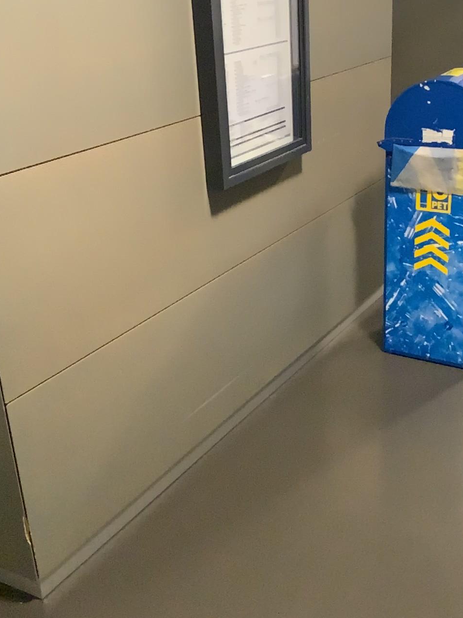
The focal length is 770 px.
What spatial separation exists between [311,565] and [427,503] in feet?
1.36

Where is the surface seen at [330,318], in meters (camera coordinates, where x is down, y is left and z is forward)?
(0.04, -0.40, 3.13)

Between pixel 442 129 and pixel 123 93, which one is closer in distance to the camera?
pixel 123 93

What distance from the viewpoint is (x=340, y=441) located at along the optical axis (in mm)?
2558

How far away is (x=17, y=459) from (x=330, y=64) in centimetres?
173

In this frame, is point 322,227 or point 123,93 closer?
point 123,93

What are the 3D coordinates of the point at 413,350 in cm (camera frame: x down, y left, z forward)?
(16, -71, 298)

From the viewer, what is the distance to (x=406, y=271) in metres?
2.87

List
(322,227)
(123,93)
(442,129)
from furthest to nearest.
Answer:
(322,227), (442,129), (123,93)

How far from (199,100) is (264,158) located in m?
0.38

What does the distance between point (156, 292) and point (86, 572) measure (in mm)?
757

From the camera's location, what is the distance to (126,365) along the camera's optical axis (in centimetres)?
212

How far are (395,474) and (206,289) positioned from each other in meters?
0.81

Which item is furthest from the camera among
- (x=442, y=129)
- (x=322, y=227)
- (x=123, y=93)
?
(x=322, y=227)

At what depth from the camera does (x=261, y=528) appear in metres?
2.20

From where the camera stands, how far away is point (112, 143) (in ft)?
6.26

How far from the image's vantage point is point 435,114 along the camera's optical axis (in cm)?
258

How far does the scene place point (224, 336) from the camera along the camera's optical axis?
252 cm

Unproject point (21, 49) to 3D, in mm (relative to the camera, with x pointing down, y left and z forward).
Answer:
(-546, 442, 1613)

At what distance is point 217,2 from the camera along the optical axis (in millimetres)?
2089

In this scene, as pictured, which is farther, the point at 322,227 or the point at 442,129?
the point at 322,227

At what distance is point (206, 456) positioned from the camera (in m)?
2.52

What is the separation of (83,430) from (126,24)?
3.38ft
